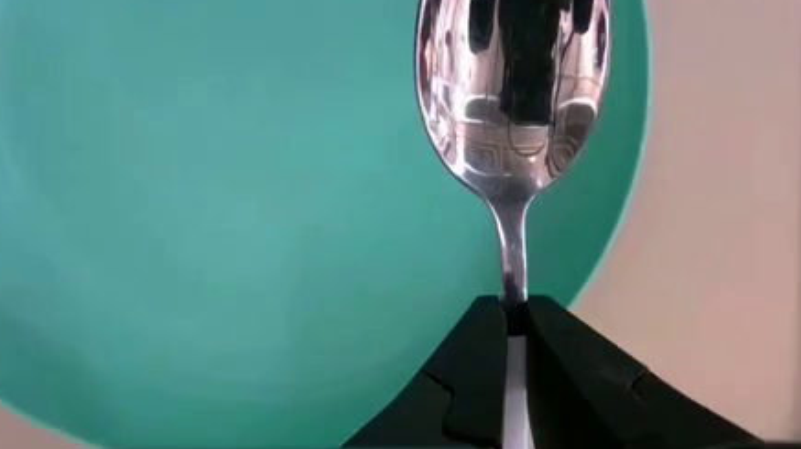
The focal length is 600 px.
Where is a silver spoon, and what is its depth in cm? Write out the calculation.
Location: (514, 11)
Opposite edges: (420, 104), (600, 104)
Size in the image = 600 - 420 = 180 px
True size ~ 3.0 cm
Depth = focal length * true size / size in the image = 600 * 3.0 / 180 = 10.0 cm
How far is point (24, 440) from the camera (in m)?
0.20
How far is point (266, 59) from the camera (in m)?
0.21
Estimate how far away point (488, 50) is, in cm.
9.7
